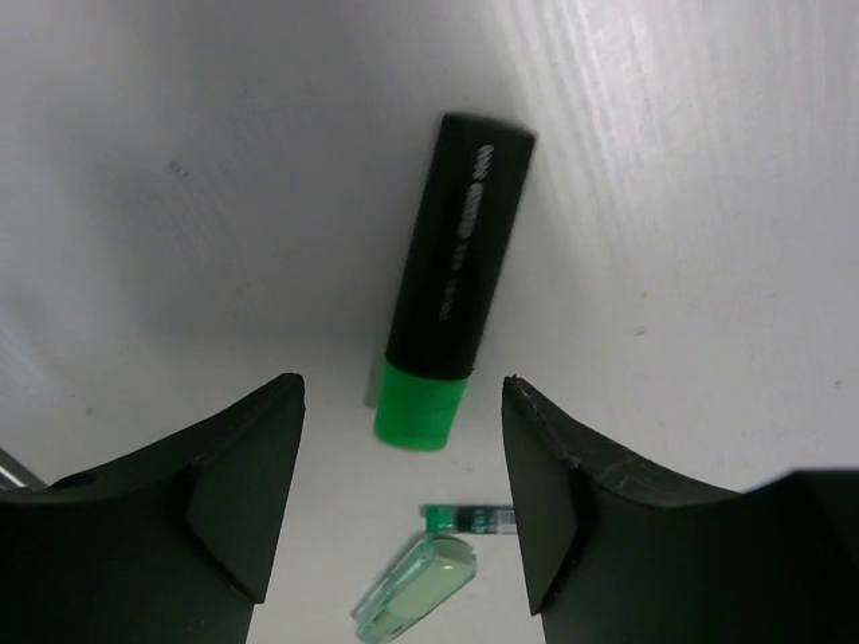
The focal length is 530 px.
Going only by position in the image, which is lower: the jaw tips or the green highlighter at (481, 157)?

the jaw tips

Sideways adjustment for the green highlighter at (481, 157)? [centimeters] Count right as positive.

2

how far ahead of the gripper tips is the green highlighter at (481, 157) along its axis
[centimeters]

3

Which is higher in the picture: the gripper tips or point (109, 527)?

the gripper tips

